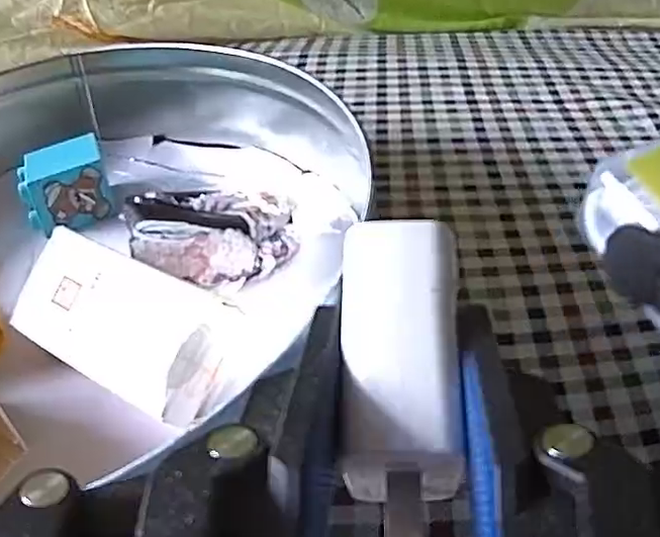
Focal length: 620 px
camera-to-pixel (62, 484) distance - 7.7 cm.
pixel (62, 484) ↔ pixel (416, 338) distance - 6.2 cm.
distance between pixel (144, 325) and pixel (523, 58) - 34.0 cm.
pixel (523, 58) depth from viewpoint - 40.5 cm.
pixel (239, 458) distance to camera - 8.1 cm.
